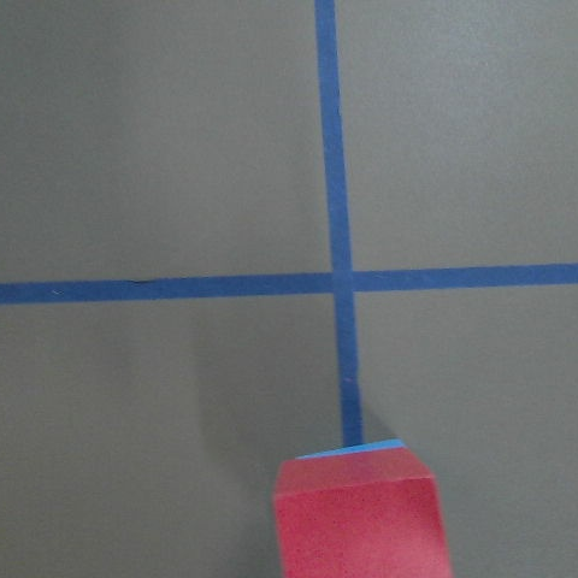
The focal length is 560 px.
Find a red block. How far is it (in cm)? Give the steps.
Location: (335, 536)
Opposite edges: (277, 527), (438, 511)
Size in the image = √((438 − 277)² + (527 − 511)²) = 162 px
Real size ≈ 5.4 cm
Depth = focal length × real size ÷ size in the image = 560 × 5.4 ÷ 162 = 18.7 cm
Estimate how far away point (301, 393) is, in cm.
26.5
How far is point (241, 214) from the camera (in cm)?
27.0
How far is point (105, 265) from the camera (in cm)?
26.6
